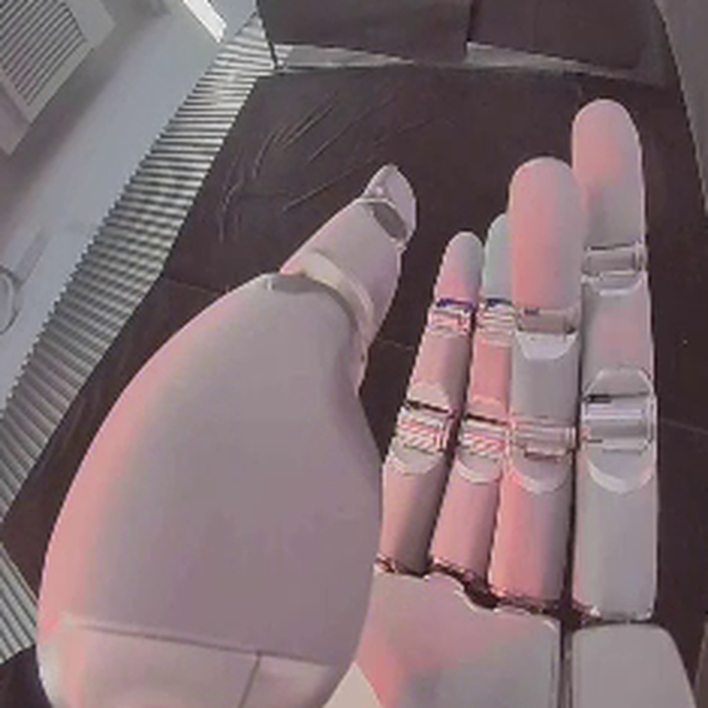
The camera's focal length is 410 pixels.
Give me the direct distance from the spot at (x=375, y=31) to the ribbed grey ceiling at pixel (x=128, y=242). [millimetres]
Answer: 946 mm.
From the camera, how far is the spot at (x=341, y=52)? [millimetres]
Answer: 1289 mm.
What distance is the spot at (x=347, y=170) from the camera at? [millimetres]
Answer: 1034 mm.
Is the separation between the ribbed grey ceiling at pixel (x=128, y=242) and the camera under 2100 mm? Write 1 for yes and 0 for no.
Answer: 1
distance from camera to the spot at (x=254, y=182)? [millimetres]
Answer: 1132 mm.
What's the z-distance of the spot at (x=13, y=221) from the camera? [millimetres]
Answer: 1338 mm.
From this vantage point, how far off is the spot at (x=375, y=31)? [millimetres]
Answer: 1093 mm.
